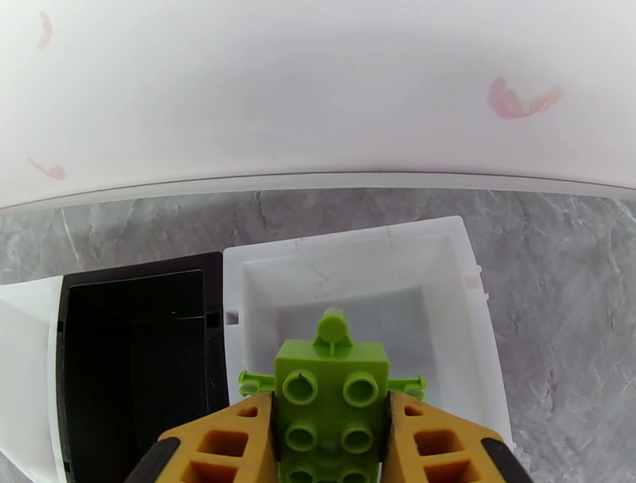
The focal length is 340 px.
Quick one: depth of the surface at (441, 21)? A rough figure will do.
About 6 inches.
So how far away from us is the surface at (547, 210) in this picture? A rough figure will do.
About 9 inches.
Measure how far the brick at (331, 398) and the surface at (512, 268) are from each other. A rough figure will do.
About 8 inches.
